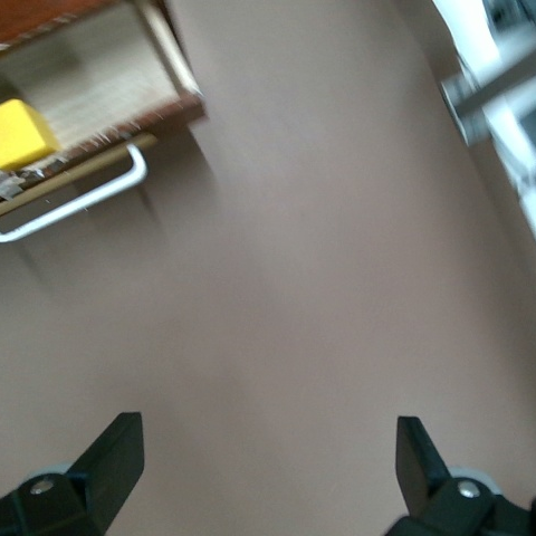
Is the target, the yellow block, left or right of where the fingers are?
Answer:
left
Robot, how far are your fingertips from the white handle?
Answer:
approximately 35.2cm
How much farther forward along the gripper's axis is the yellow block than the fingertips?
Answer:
approximately 25.3cm
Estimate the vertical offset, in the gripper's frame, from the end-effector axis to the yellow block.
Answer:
up 15.7cm
